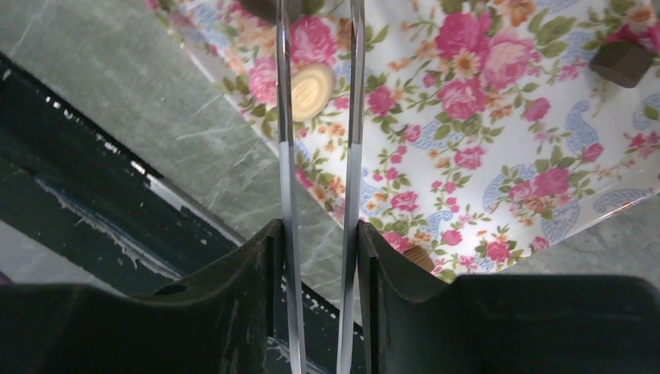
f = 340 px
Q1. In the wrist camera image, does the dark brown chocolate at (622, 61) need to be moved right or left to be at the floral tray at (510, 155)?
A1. Left

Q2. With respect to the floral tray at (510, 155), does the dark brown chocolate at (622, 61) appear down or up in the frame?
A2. Up

